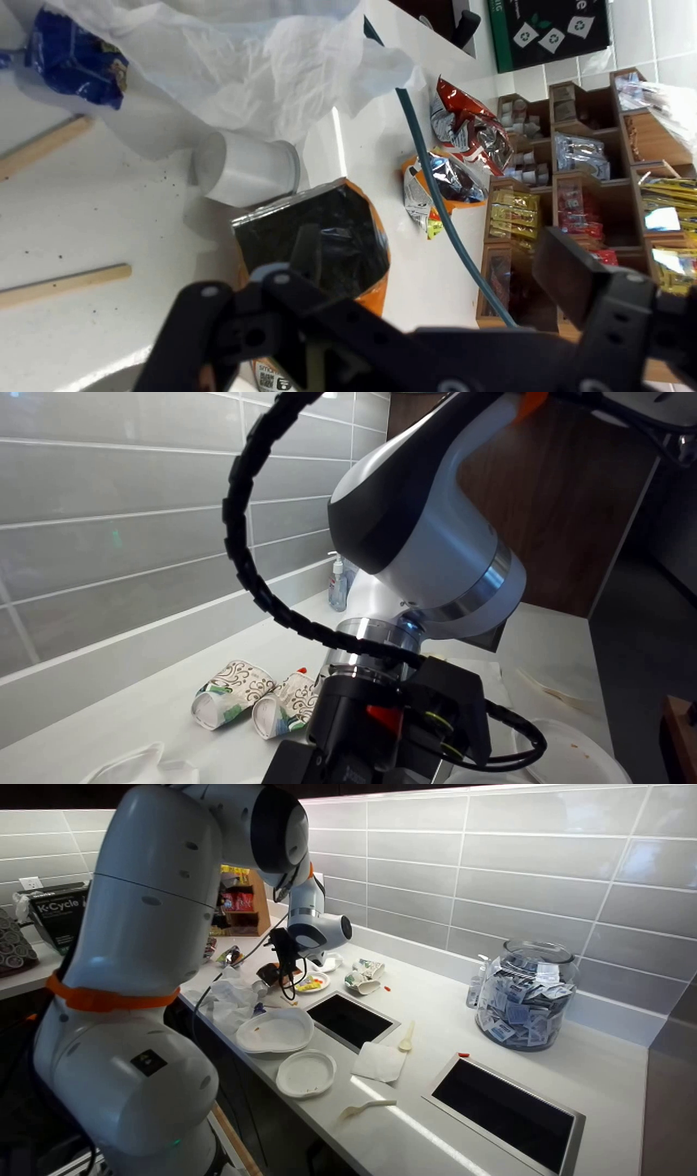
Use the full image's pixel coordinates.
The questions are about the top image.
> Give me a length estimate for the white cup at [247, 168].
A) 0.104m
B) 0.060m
B
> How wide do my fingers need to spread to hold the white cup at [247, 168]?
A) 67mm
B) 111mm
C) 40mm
C
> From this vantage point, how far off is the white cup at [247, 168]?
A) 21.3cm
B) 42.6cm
A
